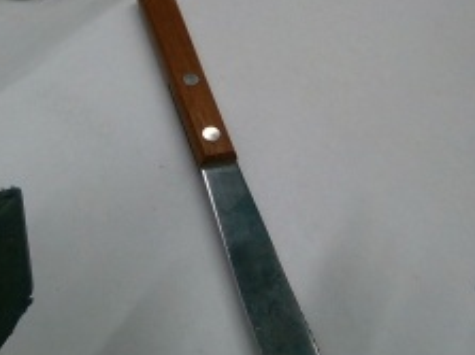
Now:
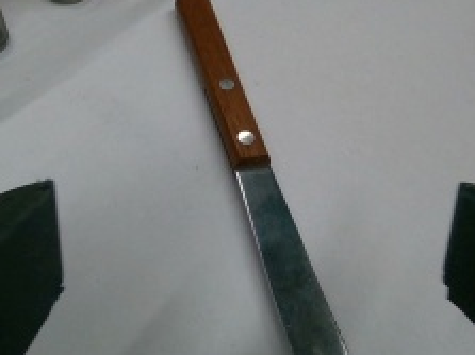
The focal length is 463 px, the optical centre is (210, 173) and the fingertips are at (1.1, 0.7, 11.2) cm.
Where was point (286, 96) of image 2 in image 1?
[253, 91]
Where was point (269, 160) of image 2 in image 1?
[236, 157]
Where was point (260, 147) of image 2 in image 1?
[226, 144]
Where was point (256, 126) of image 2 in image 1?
[222, 122]
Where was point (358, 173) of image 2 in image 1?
[328, 168]
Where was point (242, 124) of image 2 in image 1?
[208, 120]
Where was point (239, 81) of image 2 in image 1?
[204, 76]
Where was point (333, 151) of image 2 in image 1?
[302, 146]
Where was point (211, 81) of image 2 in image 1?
[175, 77]
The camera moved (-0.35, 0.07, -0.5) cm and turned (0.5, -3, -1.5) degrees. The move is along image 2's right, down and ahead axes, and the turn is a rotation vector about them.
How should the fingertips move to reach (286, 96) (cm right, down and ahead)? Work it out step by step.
Same point in image 1: (253, 91)
Lens distortion: small
With the camera's turn undone = (253, 91) rotated by (-0.5, 3, 1.5) degrees = (280, 96)
Disparity in x = 280 − 286 = -6 px, too small to triangulate
Estimated depth ≈ 18.9 cm
Right of the camera = (x − centre x) × depth ÷ focal length = (286 − 210) × 18.9 ÷ 463 = 3.1 cm
Down from the camera = (y − centre y) × depth ÷ focal length = (96 − 173) × 18.9 ÷ 463 = -3.1 cm
Offset = (right, down, depth) − fingertips = (3.1, -3.1, 18.9) − (1.1, 0.7, 11.2) = (2.0, -3.8, 7.7) cm
Would the fingertips close on that exact spot? no
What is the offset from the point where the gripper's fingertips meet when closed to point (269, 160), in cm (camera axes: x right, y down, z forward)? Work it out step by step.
Same point in image 1: (236, 157)
Lens distortion: small
With the camera's turn undone = (236, 157) rotated by (-0.5, 3, 1.5) degrees = (261, 162)
Disparity in x = 261 − 269 = -8 px, too small to triangulate
Estimated depth ≈ 16.0 cm
Right of the camera = (x − centre x) × depth ÷ focal length = (269 − 210) × 16.0 ÷ 463 = 2.0 cm
Down from the camera = (y − centre y) × depth ÷ focal length = (160 − 173) × 16.0 ÷ 463 = -0.4 cm
Offset = (right, down, depth) − fingertips = (2.0, -0.4, 16.0) − (1.1, 0.7, 11.2) = (0.9, -1.1, 4.8) cm
Would the fingertips close on that exact spot? no
